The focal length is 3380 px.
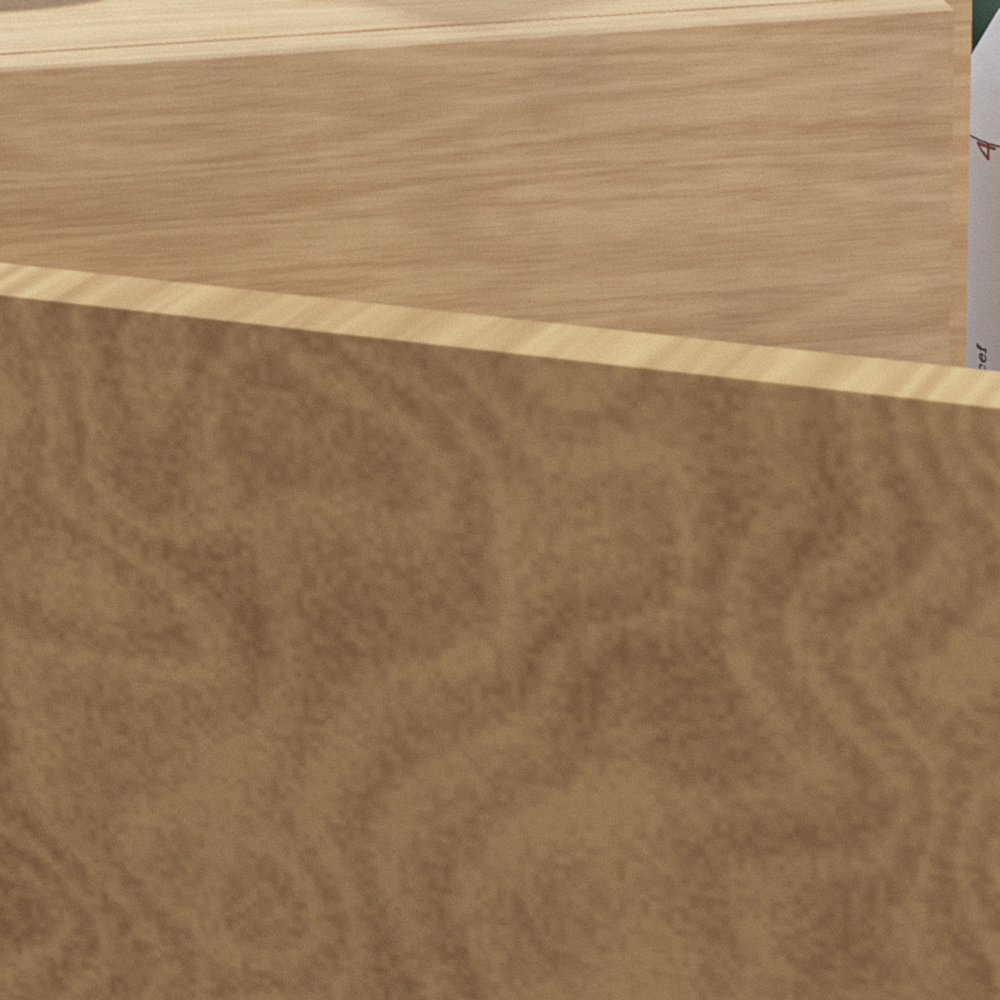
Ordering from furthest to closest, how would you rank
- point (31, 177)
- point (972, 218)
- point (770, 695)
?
point (972, 218), point (31, 177), point (770, 695)

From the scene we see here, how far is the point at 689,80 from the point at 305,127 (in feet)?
0.317

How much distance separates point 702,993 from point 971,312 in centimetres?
44.1

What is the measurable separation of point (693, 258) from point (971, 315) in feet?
0.894

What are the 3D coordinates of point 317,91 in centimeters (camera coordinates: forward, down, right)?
(83.2, -10.1, -4.5)

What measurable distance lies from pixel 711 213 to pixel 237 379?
187 millimetres

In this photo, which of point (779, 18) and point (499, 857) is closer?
point (499, 857)

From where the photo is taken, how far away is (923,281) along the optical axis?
87.1 cm

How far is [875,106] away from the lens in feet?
2.795

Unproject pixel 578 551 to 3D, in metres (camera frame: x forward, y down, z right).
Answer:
(0.693, 0.011, 0.016)

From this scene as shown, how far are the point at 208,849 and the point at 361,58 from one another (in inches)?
7.98

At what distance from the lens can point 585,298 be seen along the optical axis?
0.861m

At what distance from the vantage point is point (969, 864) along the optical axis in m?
0.681

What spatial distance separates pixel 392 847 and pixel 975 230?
1.424ft

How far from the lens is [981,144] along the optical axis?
1086 millimetres

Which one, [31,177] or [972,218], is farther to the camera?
[972,218]

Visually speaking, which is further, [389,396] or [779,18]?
[779,18]

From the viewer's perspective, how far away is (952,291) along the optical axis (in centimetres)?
88.8

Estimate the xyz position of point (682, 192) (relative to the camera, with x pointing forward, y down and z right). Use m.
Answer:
(0.854, -0.078, 0.046)

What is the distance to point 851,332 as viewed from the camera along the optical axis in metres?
0.873

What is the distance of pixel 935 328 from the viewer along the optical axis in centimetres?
87.6

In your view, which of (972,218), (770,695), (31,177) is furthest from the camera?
(972,218)

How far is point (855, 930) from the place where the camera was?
69.8 cm
